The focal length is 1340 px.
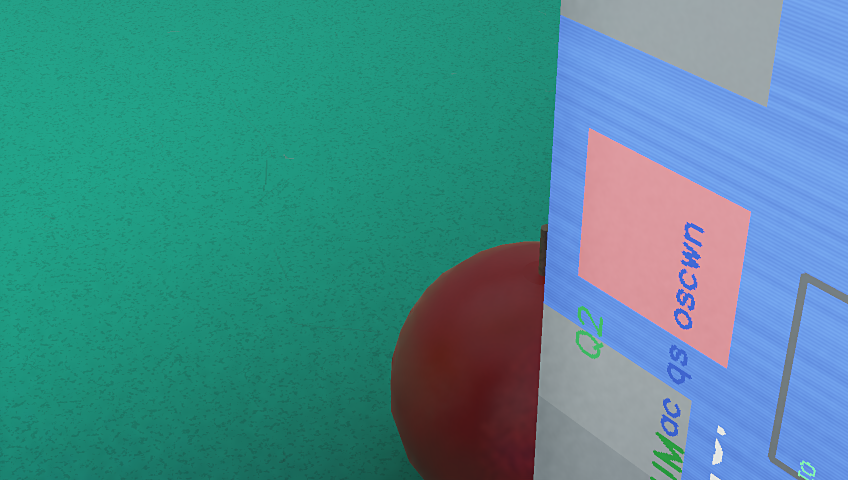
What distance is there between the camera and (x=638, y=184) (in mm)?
161

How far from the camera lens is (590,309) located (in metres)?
0.176

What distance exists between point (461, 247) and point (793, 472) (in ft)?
0.696

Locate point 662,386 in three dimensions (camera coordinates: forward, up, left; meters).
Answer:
(0.170, -0.019, -0.030)

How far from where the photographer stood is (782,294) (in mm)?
148

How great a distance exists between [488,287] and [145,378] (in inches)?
4.05

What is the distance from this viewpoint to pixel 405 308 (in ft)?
1.118

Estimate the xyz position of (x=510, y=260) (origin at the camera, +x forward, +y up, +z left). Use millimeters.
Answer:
(261, -4, -17)

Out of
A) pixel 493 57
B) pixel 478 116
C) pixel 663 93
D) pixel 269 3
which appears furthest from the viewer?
pixel 269 3

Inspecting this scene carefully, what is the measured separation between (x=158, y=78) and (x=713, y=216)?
0.329m

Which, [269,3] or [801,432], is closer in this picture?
[801,432]

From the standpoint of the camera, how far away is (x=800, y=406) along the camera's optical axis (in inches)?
5.98

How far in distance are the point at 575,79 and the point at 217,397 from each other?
0.172 m

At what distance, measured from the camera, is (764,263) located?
0.488 feet

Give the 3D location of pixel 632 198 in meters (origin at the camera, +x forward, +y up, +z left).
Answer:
(0.162, 0.005, -0.025)

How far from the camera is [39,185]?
1.289 ft

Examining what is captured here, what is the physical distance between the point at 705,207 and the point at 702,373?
22mm

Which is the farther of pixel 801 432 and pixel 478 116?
pixel 478 116

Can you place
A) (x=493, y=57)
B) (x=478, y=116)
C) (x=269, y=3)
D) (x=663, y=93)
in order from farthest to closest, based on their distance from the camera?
(x=269, y=3) → (x=493, y=57) → (x=478, y=116) → (x=663, y=93)

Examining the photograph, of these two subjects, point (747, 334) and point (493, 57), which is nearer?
point (747, 334)

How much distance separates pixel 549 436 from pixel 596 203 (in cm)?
4.2

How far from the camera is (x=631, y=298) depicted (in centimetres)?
16.9

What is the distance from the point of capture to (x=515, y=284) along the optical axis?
25.3 centimetres
